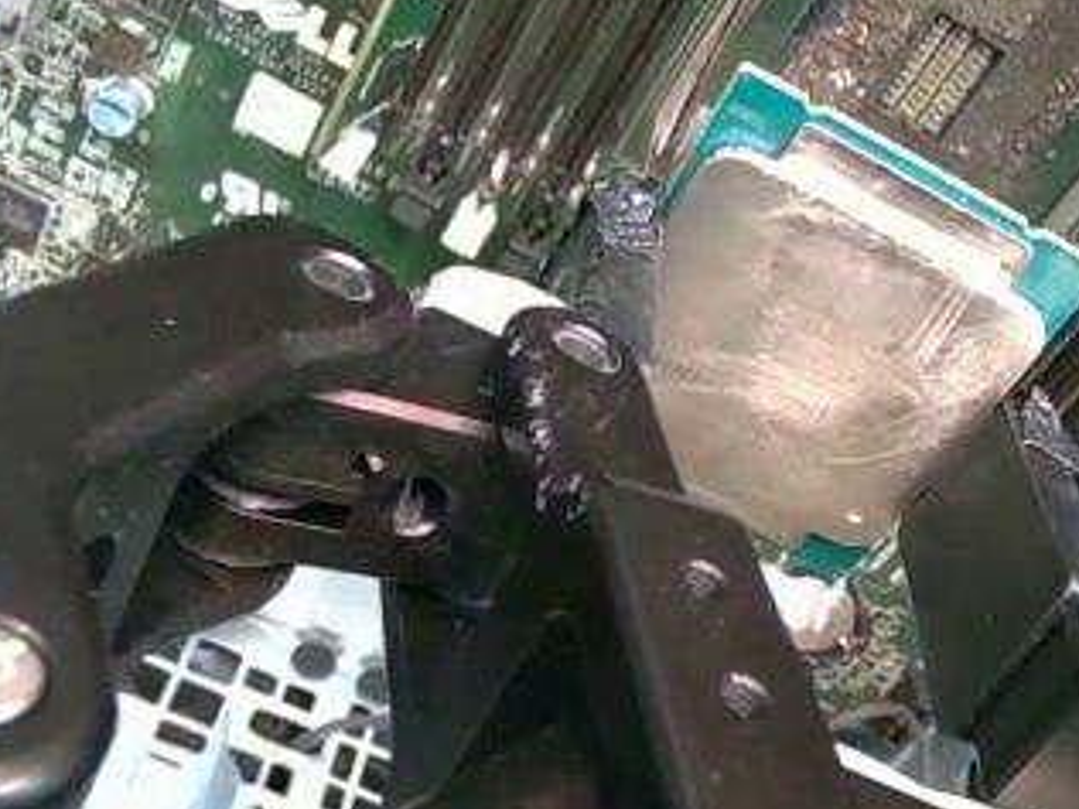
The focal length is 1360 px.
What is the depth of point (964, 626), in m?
0.14
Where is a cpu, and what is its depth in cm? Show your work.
Pixel: (834, 315)
Opposite edges: (661, 243), (970, 418)
Apparent span = √((970 - 661)² + (418 - 243)²) = 355 px
Physical span ≈ 3.9 cm
Distance = focal length × physical span / apparent span = 1360 × 3.9 / 355 = 14.9 cm
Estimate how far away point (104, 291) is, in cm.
8.8
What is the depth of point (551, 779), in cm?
7.5
